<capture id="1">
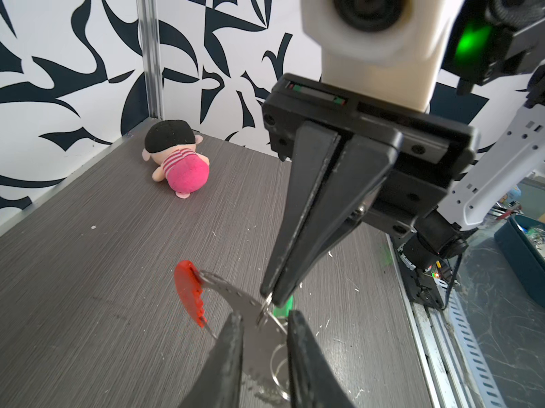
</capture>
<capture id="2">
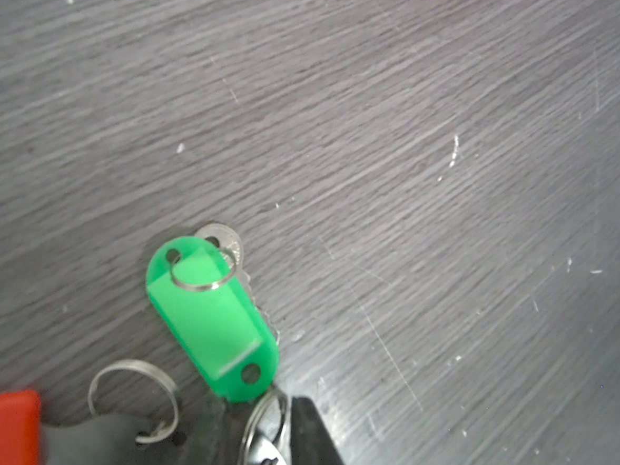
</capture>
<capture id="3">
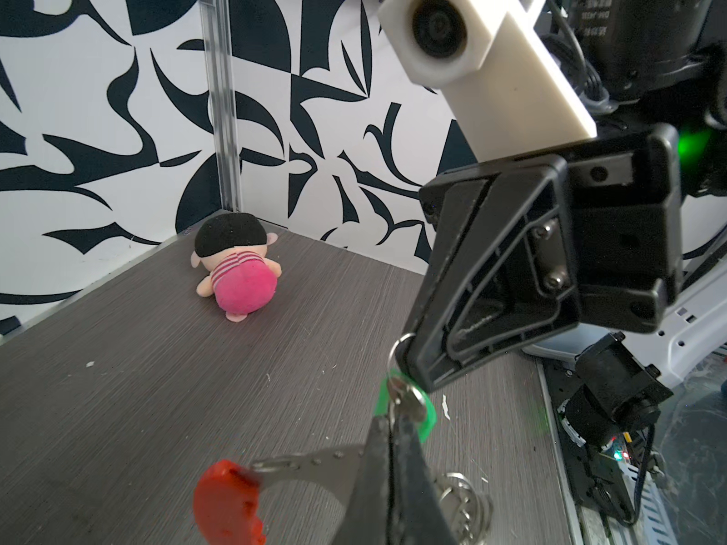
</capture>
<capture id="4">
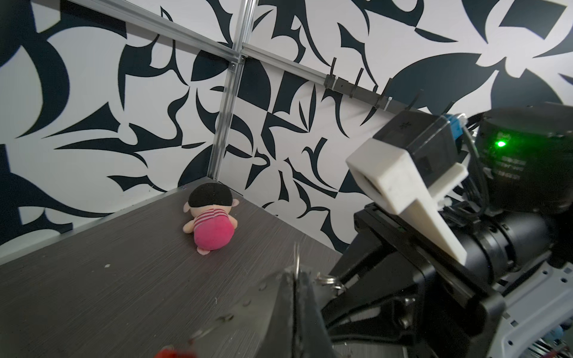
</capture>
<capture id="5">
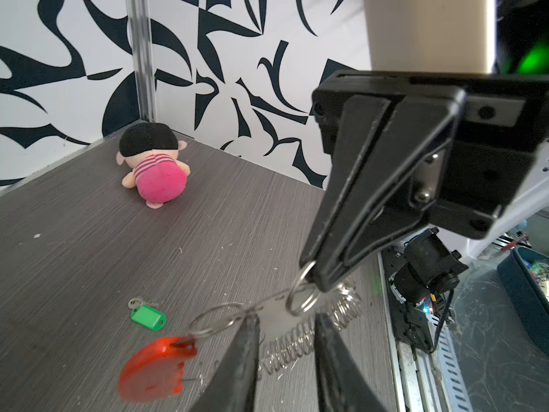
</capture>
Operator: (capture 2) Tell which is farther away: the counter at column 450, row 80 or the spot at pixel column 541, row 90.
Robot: the spot at pixel column 541, row 90
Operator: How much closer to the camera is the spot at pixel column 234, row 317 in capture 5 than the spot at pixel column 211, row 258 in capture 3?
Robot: 416 millimeters
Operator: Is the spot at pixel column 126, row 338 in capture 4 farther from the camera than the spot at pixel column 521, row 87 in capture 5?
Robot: yes
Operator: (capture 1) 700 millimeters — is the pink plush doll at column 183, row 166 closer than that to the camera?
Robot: yes
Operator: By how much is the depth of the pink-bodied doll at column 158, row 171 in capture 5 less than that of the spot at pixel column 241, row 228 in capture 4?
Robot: 138 millimeters
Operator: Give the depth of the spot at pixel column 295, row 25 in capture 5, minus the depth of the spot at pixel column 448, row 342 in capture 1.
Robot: 77 millimeters
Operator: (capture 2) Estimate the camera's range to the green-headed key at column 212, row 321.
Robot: 96 millimeters
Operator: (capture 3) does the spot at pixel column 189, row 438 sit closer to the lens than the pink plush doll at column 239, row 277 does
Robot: yes
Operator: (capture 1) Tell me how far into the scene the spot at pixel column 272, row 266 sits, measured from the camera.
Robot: 102 millimeters
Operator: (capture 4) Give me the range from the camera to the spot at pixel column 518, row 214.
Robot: 146 millimeters
